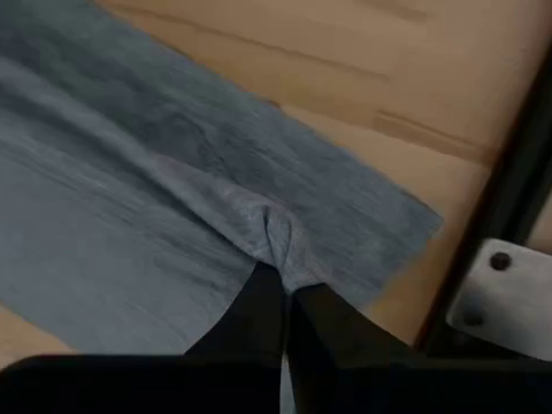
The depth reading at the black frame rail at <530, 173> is 0.195 m.
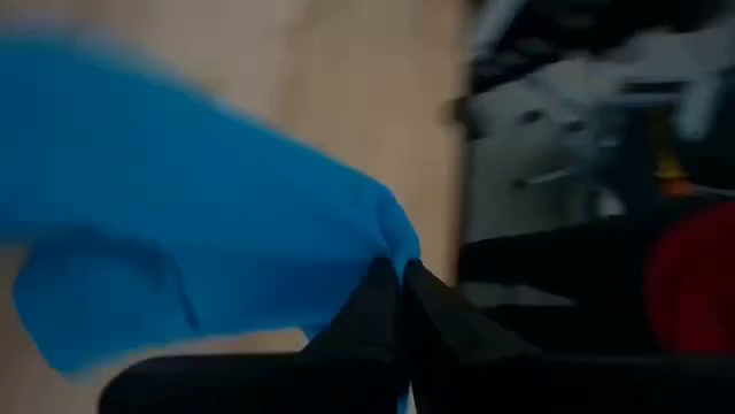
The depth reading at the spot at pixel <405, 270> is 0.095 m.
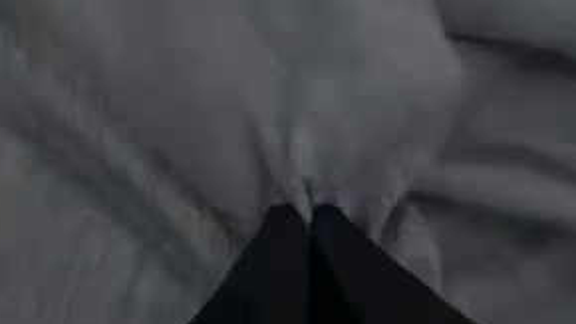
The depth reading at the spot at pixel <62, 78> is 0.166 m.
